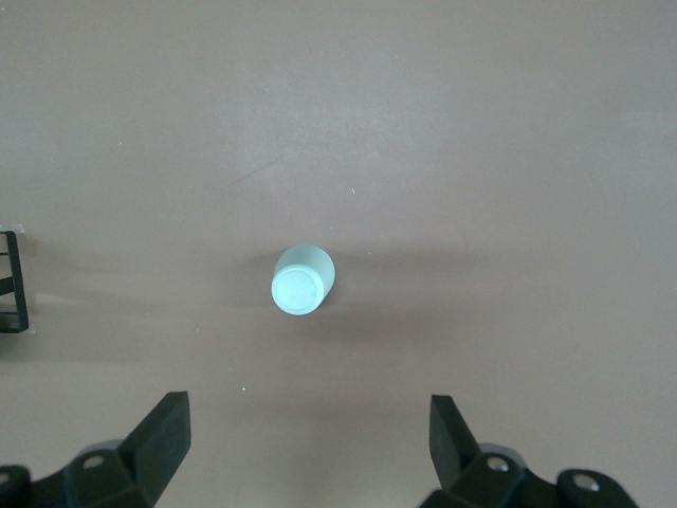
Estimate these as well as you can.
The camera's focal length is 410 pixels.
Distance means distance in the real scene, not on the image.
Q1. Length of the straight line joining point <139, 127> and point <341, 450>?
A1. 491 mm

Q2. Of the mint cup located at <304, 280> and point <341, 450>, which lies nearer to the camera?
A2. the mint cup located at <304, 280>

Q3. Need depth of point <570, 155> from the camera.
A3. 485 mm

